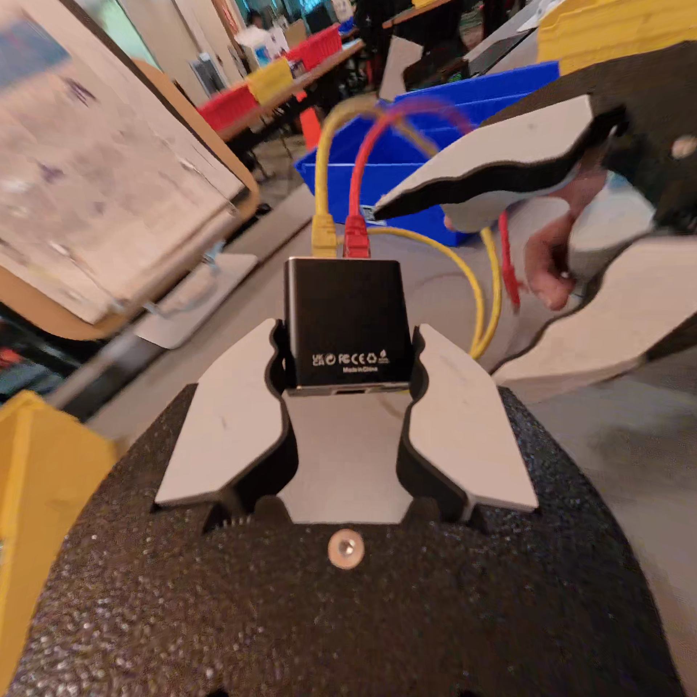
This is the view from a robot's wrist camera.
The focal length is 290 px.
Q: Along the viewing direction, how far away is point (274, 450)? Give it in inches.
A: Estimated at 2.7 in.
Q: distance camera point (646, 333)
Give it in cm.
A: It's roughly 9.0 cm from the lens.
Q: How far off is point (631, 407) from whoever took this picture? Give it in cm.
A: 19.0 cm or so.
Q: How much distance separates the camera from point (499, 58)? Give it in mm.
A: It's roughly 756 mm from the lens.
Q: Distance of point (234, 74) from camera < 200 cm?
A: No.
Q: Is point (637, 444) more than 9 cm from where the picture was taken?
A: Yes.
